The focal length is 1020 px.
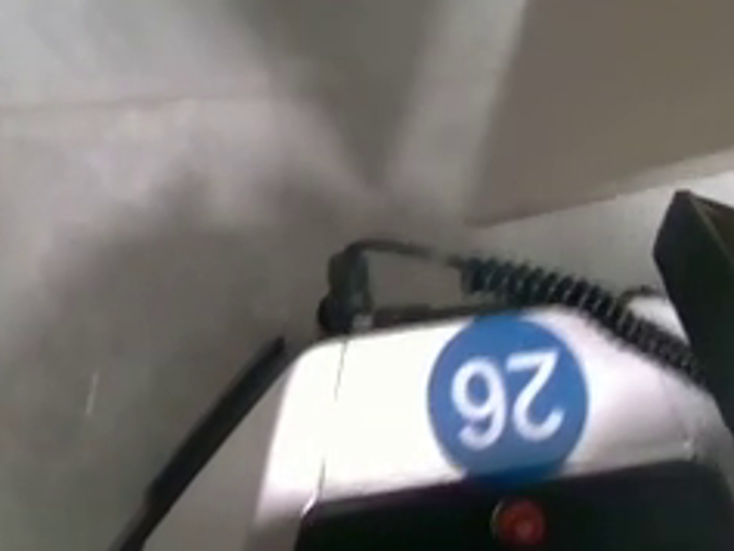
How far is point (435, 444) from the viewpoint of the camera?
0.592 m

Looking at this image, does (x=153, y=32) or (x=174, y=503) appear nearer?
(x=174, y=503)

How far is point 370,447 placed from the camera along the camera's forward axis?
0.580 m

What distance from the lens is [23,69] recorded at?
752 millimetres

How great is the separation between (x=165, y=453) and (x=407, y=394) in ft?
0.869

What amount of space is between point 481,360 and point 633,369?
96 mm

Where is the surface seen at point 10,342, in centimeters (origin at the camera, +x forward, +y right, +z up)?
(73.9, -26.9, -5.0)

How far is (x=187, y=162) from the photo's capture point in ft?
2.599

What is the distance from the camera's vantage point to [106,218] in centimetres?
76.9

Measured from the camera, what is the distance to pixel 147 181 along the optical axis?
781 millimetres

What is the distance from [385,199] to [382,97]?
8.5 cm

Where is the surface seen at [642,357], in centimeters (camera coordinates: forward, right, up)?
(62.7, 16.0, -4.8)

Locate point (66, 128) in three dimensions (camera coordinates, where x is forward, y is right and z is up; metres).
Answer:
(0.762, -0.232, 0.114)

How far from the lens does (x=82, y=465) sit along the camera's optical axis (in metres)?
0.749

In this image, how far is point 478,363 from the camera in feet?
1.957

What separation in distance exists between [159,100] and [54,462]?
293 millimetres

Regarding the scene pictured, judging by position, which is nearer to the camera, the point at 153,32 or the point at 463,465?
the point at 463,465

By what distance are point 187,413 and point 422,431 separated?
253 millimetres

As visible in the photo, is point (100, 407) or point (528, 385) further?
point (100, 407)

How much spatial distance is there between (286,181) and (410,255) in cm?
11.8

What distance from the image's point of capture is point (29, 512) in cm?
73.4
